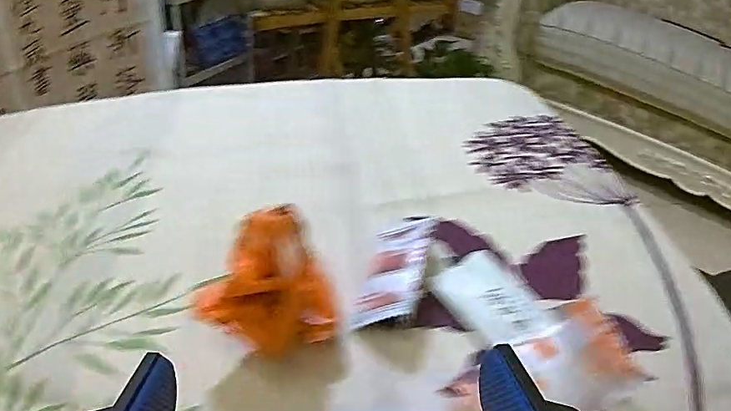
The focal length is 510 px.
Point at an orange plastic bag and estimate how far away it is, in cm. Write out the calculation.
Pixel: (275, 296)
Edge pixels: (236, 240), (287, 350)
Span in the image = sqrt((287 - 236)^2 + (350 - 240)^2) = 121 px
True span: about 4.5 cm
Distance = focal length * true span / span in the image = 510 * 4.5 / 121 = 19.0 cm
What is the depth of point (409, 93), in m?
0.416
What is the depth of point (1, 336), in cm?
20.8
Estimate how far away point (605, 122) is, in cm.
141.3
